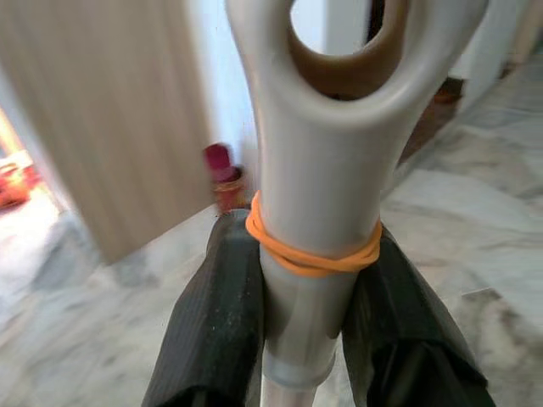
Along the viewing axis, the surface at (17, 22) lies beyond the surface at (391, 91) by 669mm.
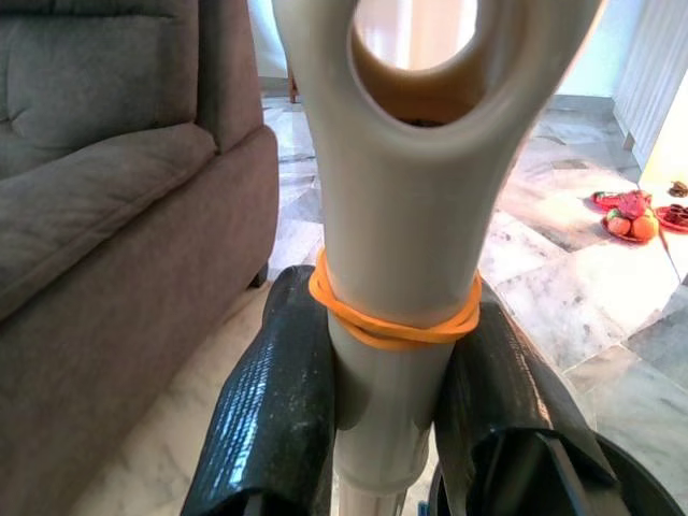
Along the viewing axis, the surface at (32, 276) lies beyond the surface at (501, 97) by 467mm.
